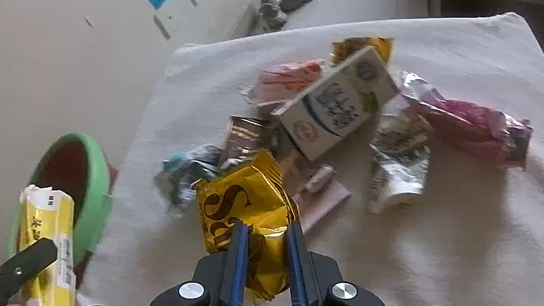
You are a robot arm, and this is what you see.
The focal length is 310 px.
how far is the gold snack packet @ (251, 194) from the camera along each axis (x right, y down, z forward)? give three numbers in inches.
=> (-0.2, 0.6, 5.1)
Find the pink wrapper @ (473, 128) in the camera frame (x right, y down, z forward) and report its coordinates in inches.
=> (6.8, -0.9, 8.5)
